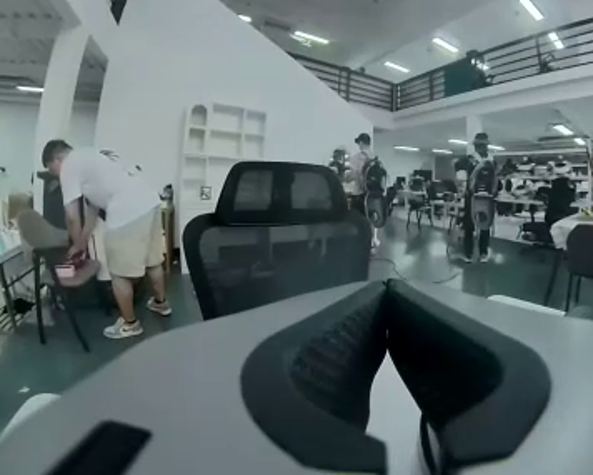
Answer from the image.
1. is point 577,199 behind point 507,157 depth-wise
Nope.
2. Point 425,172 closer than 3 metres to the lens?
Nope.
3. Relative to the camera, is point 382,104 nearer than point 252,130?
Nope.
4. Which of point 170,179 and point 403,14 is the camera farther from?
Point 403,14.
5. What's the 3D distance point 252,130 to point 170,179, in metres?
1.2 metres.
